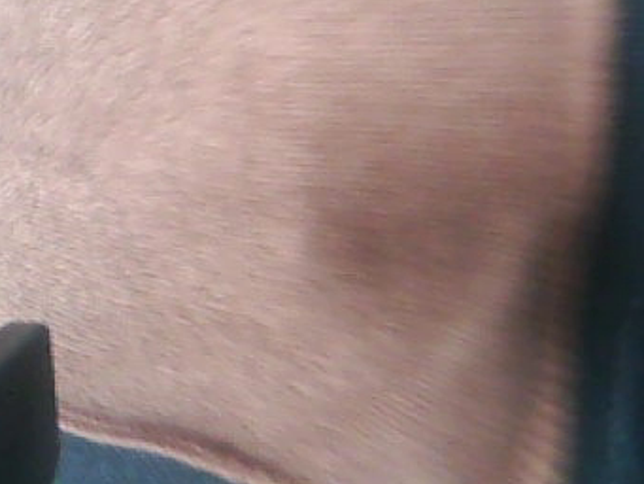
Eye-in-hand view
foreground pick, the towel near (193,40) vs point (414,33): point (414,33)
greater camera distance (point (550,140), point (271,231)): point (271,231)
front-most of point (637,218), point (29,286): point (637,218)
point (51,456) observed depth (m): 0.12
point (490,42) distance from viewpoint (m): 0.13
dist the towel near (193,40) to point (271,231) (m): 0.04
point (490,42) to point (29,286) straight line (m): 0.11
